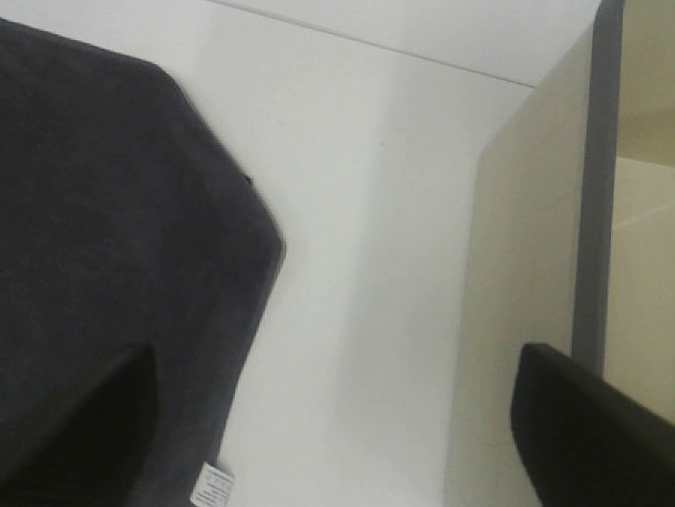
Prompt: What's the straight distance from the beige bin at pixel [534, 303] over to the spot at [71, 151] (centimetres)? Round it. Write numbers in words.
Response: thirty-two centimetres

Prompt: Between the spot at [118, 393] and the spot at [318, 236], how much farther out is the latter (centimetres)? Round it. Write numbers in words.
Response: thirty centimetres

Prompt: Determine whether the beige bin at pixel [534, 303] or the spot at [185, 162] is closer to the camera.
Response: the beige bin at pixel [534, 303]

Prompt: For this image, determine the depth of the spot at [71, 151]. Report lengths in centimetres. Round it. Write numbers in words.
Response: thirty-nine centimetres

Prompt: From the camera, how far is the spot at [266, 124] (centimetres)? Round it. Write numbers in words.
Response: forty-one centimetres

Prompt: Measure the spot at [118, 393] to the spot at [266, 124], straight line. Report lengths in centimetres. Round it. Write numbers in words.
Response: thirty-three centimetres

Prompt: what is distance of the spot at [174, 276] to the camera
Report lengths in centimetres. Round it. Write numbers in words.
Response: thirty-eight centimetres

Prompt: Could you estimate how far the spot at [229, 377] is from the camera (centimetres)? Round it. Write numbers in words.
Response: thirty-eight centimetres

